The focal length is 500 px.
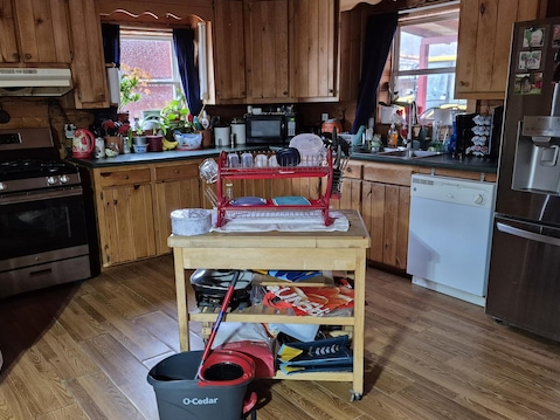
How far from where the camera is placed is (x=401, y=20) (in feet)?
13.8

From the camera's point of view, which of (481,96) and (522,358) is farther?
(481,96)

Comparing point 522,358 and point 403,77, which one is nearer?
point 522,358

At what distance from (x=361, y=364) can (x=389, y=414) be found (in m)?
0.24

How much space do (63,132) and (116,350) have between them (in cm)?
219

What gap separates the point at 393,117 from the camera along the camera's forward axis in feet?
14.3

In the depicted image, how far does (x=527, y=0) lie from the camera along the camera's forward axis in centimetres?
305

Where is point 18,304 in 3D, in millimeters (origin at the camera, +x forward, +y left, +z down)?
(3342, 1797, 650)

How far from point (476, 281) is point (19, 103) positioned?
360cm

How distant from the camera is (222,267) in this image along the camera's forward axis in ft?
6.85

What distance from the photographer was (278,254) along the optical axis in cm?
206

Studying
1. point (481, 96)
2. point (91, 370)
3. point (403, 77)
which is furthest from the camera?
point (403, 77)

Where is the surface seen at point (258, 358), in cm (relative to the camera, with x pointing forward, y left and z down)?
(217, 9, 65)

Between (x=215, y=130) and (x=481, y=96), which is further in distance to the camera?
(x=215, y=130)

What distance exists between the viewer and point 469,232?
10.6ft

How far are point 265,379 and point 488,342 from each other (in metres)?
1.28

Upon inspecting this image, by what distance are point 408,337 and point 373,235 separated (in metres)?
1.16

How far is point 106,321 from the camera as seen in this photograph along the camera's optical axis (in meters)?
3.08

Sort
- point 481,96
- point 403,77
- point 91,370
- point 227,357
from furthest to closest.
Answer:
1. point 403,77
2. point 481,96
3. point 91,370
4. point 227,357

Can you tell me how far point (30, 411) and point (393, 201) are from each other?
104 inches

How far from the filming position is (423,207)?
3.46m

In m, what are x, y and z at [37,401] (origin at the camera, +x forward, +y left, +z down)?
(2.22, 1.11, 0.88)

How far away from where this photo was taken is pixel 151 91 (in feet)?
15.4
